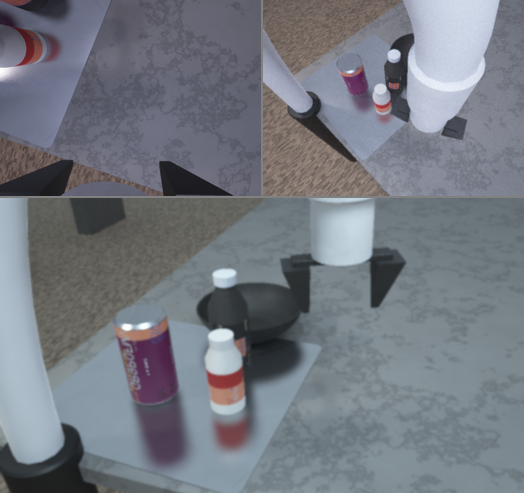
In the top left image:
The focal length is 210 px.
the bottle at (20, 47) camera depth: 22.3 centimeters.
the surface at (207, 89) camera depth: 31.5 centimeters.
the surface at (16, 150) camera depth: 107.5 centimeters.
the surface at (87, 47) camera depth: 29.6 centimeters.
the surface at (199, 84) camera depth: 31.3 centimeters.
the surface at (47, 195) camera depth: 10.2 centimeters.
